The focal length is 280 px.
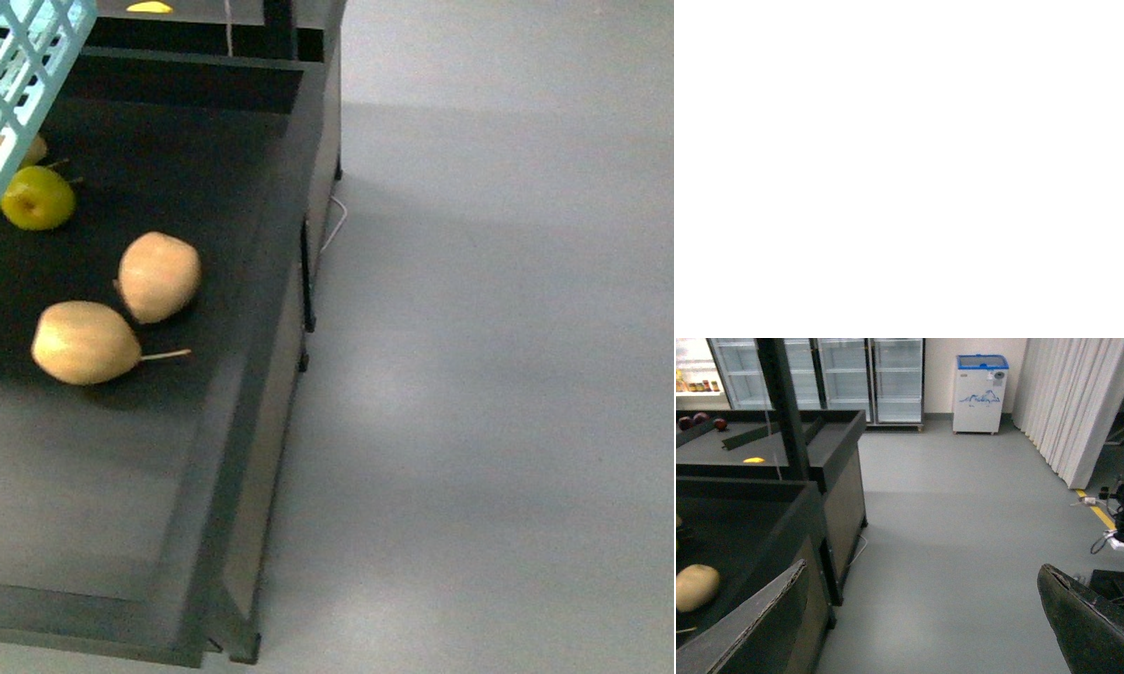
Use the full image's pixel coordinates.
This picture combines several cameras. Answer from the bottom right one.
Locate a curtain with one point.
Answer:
(1075, 401)

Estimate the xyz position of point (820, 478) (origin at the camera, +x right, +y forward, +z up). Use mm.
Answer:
(-274, 950, 106)

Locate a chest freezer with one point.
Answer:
(980, 391)

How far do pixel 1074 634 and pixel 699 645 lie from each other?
0.323 ft

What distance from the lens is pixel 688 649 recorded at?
61mm

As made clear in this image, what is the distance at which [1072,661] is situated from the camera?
0.271 ft

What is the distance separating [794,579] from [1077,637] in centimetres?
8.6

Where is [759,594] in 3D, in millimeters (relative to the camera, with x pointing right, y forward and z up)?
(-39, 77, -24)

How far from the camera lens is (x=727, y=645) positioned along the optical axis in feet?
0.20

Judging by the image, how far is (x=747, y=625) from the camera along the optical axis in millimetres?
67

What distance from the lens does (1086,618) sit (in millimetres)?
76

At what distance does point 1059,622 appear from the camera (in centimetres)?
8.7

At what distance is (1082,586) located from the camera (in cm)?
8.4

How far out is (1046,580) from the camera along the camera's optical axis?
95 mm

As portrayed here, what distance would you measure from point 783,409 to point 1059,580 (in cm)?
89.9
